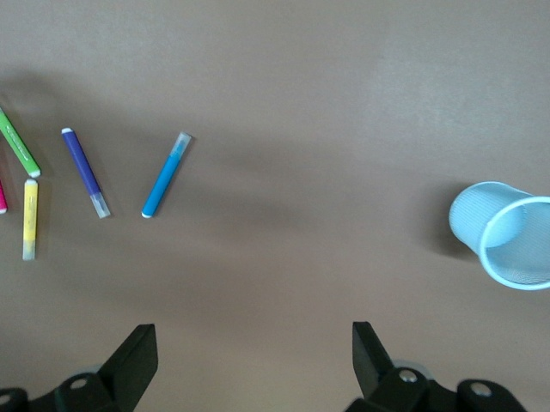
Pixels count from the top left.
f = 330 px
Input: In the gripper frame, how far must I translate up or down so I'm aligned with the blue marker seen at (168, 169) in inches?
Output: Up 3.0 in.
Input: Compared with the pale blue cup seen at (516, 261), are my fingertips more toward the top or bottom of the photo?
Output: Bottom.
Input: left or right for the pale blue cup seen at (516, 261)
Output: Right.
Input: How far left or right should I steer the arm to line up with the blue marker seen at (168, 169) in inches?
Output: Left 5.1 in.
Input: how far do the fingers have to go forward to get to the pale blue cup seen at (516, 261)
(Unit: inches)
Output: 7.2 in.
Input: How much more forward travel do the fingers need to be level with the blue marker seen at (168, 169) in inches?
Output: 11.4 in.
